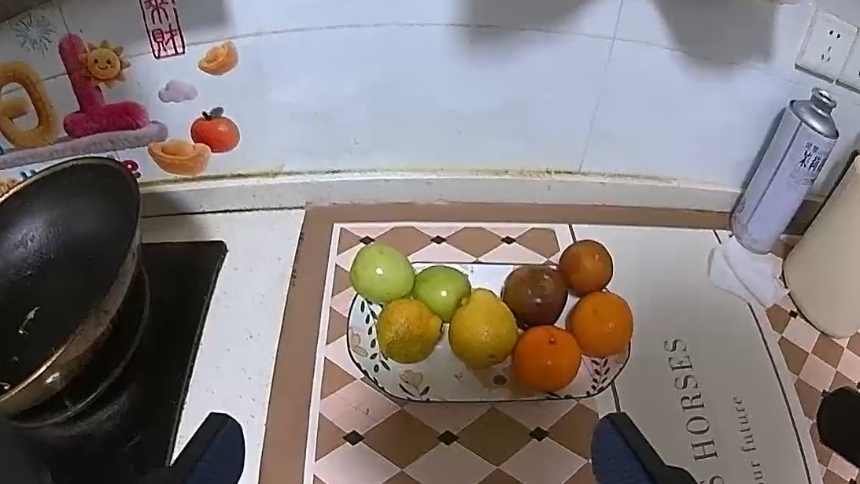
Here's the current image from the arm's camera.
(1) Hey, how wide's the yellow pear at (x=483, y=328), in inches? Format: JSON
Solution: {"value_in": 2.4}
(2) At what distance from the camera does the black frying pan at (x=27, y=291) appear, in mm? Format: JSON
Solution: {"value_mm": 427}
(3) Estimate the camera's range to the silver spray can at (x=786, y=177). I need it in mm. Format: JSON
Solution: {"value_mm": 462}
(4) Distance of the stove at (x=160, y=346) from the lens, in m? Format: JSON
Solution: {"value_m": 0.462}
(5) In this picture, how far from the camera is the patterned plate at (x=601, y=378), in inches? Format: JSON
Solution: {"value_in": 16.7}
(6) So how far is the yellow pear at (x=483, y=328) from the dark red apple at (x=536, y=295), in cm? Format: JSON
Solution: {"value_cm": 6.7}
